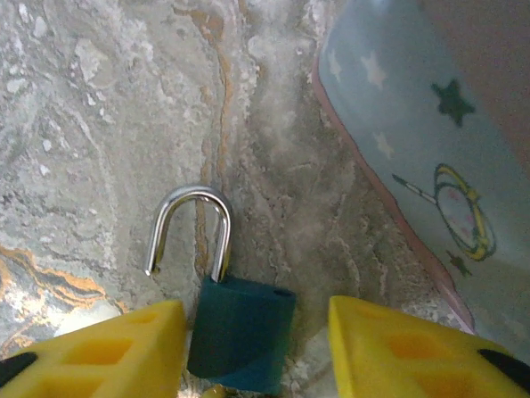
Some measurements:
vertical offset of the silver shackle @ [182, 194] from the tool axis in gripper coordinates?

1.1 inches up

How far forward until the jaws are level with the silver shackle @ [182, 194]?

0.6 inches

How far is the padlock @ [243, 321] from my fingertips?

0.4 inches

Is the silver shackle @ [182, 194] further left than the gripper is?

yes

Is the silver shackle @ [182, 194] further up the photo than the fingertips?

yes

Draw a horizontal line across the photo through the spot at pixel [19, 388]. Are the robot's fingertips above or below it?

above

